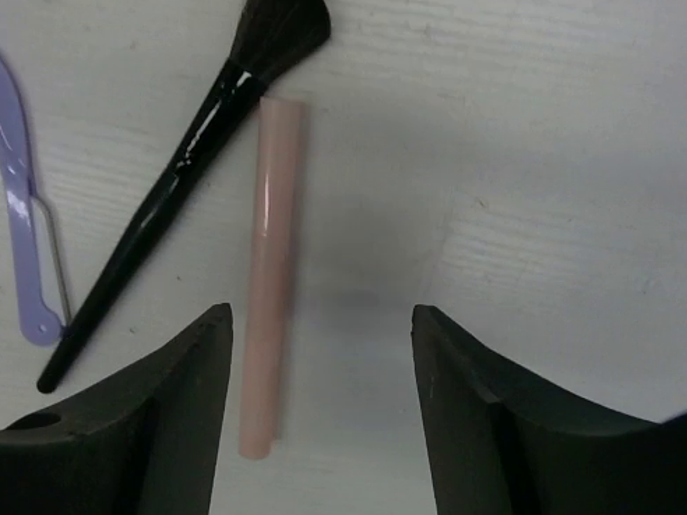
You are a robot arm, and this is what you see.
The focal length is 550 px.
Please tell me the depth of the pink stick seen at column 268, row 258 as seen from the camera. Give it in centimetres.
Around 18.0 cm.
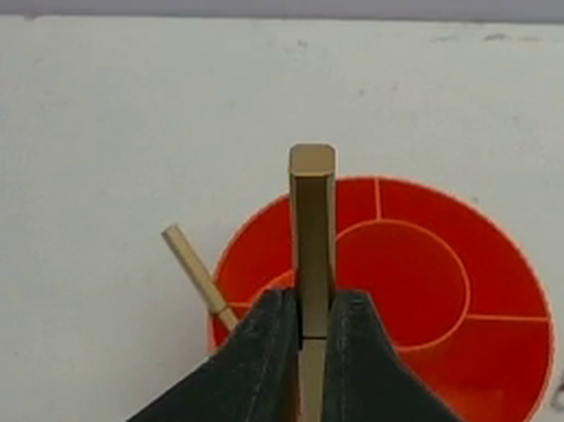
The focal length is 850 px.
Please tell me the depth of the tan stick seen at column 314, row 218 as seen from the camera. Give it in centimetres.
Around 12.8 cm.
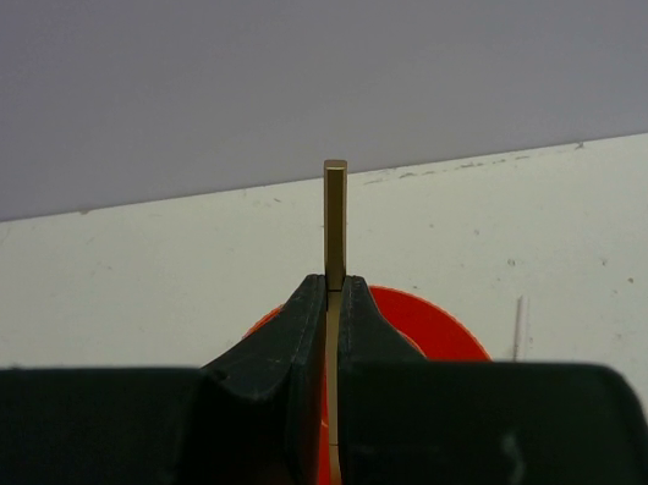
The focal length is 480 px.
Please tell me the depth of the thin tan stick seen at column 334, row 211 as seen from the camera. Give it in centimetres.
Around 13.7 cm.
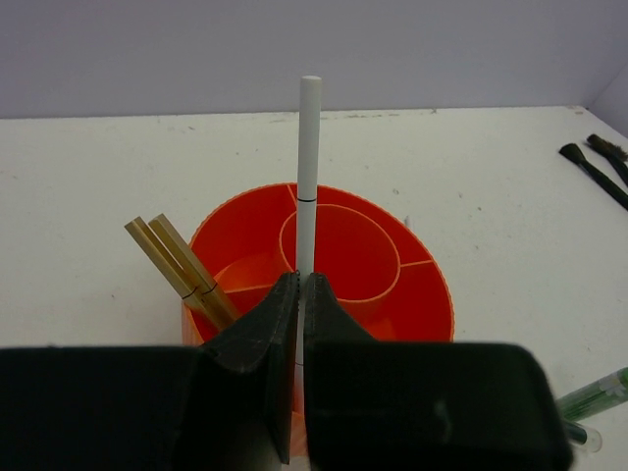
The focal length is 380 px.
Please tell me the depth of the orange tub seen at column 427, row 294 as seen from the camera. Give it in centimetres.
Around 23.1 cm.
